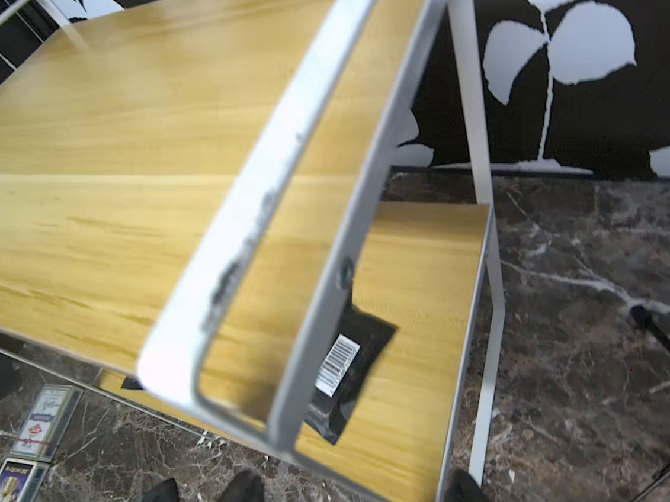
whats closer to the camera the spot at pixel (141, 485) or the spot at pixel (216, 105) Should be the spot at pixel (216, 105).
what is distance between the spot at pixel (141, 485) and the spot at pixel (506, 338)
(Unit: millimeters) Best guess: 428 mm.
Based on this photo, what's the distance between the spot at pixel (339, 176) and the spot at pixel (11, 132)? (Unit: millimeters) ~204 mm
